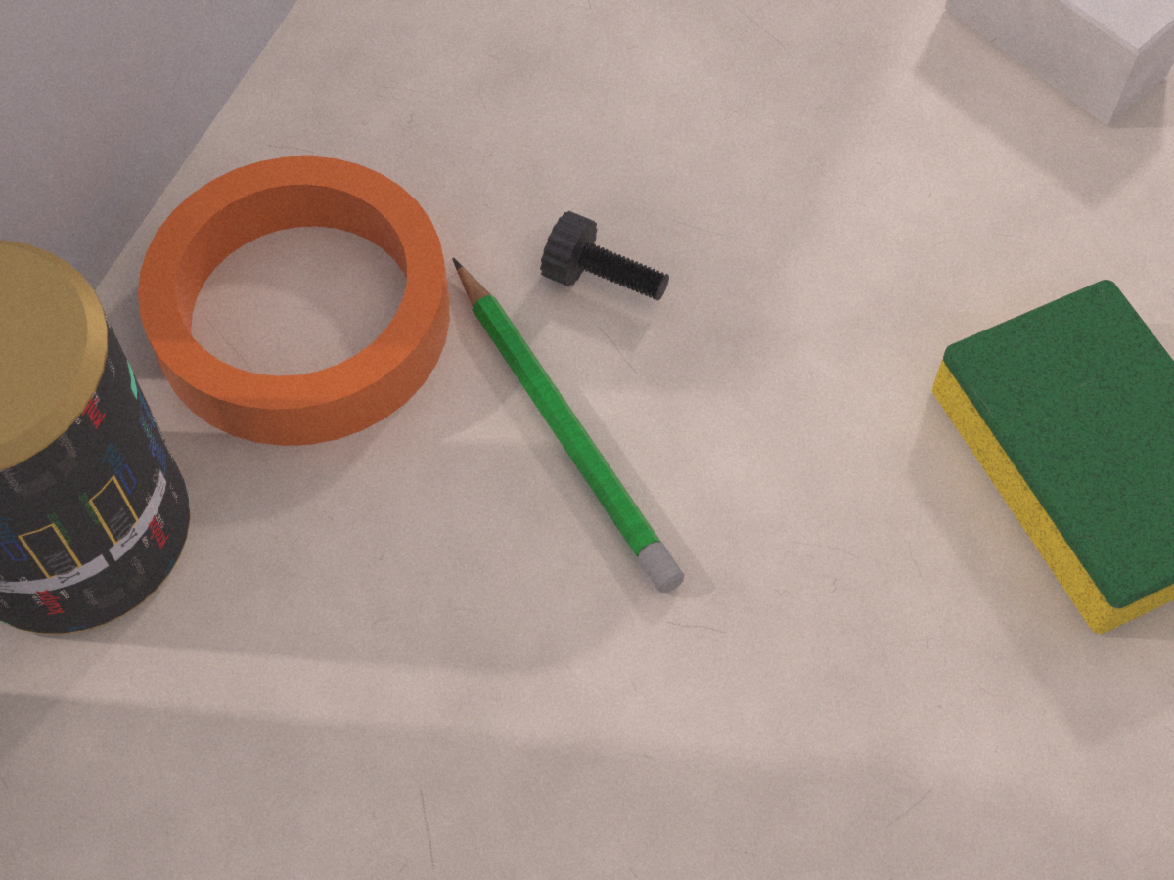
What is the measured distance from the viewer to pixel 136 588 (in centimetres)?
49.7

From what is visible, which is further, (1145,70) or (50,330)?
(1145,70)

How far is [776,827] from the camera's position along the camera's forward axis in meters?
0.476

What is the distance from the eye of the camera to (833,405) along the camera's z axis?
54.4 centimetres

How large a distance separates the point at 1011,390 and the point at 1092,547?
57 millimetres

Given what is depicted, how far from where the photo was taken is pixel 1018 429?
1.670 ft

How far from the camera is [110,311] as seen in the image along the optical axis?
0.563 meters

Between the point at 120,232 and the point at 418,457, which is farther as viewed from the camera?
the point at 120,232

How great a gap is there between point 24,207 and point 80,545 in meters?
0.117

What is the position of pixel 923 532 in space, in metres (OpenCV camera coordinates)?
(0.107, 0.029, 0.522)

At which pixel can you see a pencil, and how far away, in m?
(572,436), 0.529 m

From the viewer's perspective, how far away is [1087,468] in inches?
19.77

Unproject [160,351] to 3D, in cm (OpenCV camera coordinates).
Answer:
(-13.7, -2.8, 52.7)

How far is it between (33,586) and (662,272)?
0.224 m

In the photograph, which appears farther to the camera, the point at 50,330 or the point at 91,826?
the point at 91,826

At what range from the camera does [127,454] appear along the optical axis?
0.455 m

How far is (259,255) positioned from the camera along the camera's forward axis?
1.883ft

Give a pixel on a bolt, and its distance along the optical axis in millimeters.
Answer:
(583, 254), 555 millimeters

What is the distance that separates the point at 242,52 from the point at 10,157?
5.28 inches
